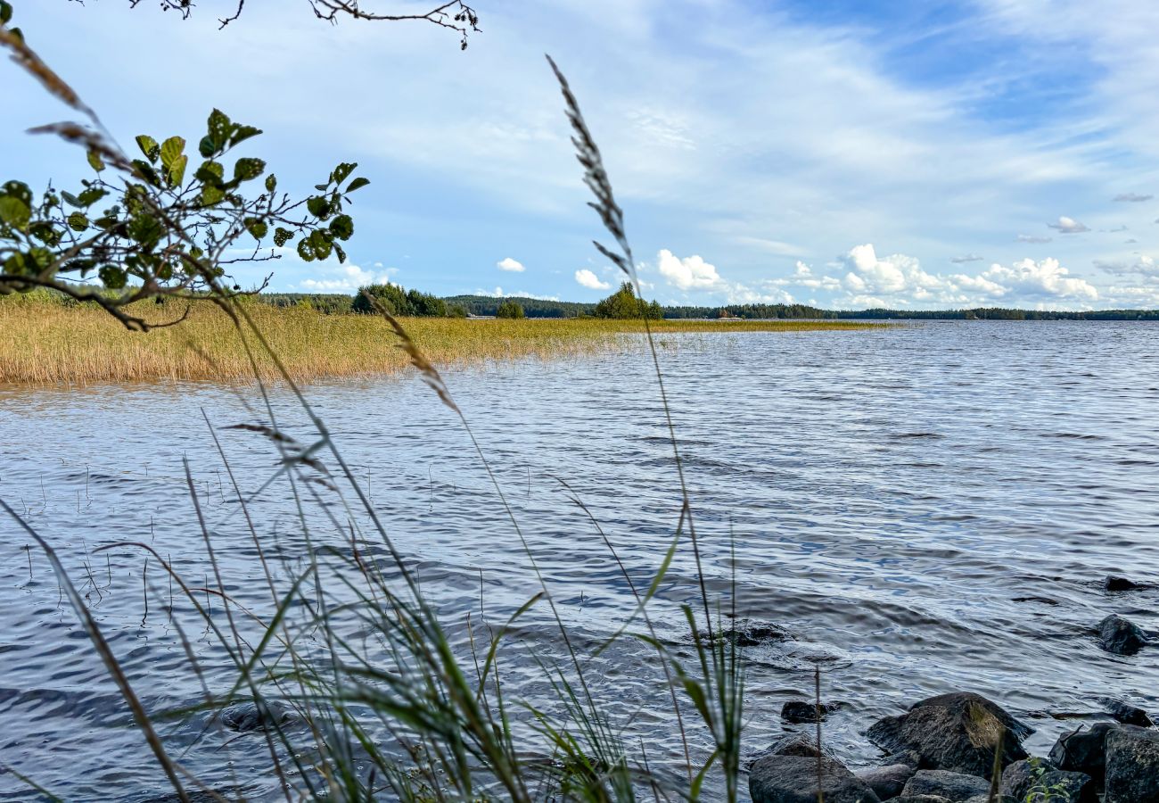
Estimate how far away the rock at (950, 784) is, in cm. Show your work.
Edge pixels: (906, 781), (988, 792)
True size ≈ 33.7 cm
Apparent size = sqrt((988 - 906)^2 + (792 - 781)^2) = 83 px
Focal length ≈ 850 px
Depth = focal length * true size / apparent size = 850 * 33.7 / 83 = 345.1 cm
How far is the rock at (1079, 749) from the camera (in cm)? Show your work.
Edge pixels: (1113, 723), (1097, 782)
True size ≈ 26.1 cm
Apparent size = sqrt((1113 - 1097)^2 + (782 - 723)^2) = 61 px
Depth = focal length * true size / apparent size = 850 * 26.1 / 61 = 363.7 cm
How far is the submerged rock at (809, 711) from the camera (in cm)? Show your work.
Edge pixels: (781, 710), (836, 710)
True size ≈ 27.3 cm
Apparent size = 836 - 781 = 55 px
Depth = focal length * true size / apparent size = 850 * 27.3 / 55 = 421.9 cm
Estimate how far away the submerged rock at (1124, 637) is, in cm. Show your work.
Edge pixels: (1098, 635), (1144, 635)
True size ≈ 28.7 cm
Apparent size = 1144 - 1098 = 46 px
Depth = focal length * true size / apparent size = 850 * 28.7 / 46 = 530.3 cm
